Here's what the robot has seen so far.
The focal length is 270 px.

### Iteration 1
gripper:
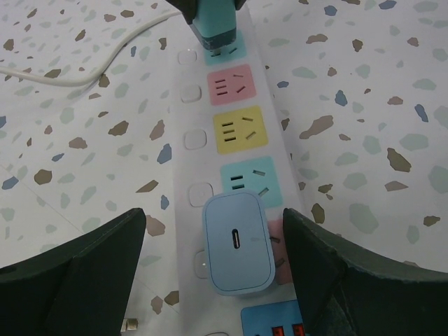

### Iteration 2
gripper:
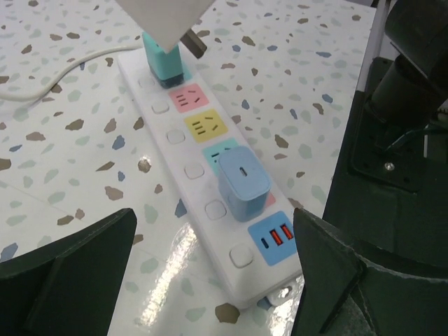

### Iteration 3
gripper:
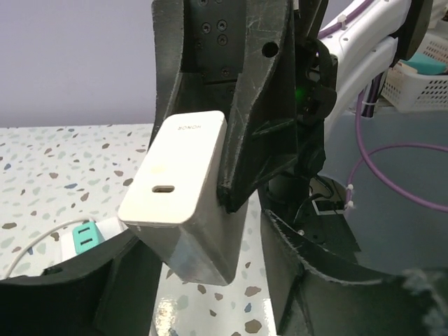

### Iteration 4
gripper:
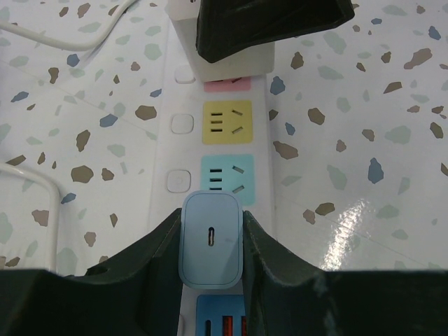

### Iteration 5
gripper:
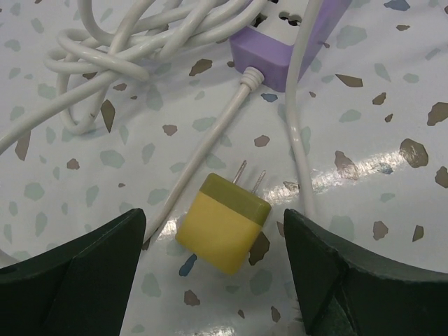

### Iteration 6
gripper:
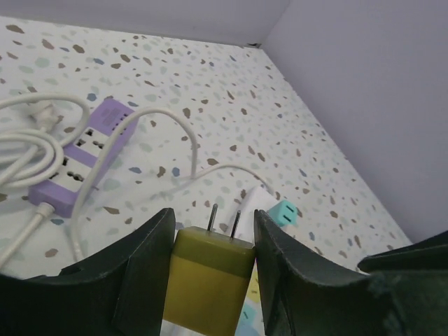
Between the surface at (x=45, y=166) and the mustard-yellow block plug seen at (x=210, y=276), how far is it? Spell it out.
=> twenty-one centimetres
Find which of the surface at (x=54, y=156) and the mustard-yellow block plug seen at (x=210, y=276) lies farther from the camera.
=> the surface at (x=54, y=156)
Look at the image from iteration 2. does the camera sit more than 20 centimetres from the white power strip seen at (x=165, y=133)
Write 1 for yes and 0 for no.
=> 1
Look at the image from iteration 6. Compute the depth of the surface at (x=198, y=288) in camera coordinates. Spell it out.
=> thirteen centimetres
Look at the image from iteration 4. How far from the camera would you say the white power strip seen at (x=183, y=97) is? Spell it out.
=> nineteen centimetres
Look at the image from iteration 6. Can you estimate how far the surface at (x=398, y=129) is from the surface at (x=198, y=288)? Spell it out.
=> sixty-six centimetres
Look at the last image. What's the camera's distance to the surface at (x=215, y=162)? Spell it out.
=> forty-four centimetres
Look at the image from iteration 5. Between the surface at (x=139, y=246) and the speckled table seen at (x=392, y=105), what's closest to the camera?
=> the surface at (x=139, y=246)
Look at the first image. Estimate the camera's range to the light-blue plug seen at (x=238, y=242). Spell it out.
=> eleven centimetres
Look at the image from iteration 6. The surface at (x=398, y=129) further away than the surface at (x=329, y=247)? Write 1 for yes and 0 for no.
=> 1
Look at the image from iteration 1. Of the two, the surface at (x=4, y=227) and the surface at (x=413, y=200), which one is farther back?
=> the surface at (x=4, y=227)
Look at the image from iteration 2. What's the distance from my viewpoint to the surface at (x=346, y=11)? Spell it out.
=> forty-five centimetres
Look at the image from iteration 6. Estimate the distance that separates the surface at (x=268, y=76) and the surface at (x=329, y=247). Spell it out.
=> forty-six centimetres
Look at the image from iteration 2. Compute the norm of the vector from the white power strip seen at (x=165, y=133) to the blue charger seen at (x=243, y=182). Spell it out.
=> eleven centimetres
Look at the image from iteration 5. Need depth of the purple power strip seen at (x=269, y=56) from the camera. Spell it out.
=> sixteen centimetres
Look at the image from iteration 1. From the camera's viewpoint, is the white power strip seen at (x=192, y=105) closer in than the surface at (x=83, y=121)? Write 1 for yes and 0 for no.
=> 1
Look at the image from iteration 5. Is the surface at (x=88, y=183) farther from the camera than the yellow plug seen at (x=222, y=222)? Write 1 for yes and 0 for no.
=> 1
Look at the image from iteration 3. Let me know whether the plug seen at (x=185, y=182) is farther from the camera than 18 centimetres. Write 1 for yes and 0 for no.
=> 0
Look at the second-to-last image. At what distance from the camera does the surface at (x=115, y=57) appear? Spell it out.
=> sixteen centimetres
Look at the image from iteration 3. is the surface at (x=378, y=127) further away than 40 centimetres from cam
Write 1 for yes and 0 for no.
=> 1
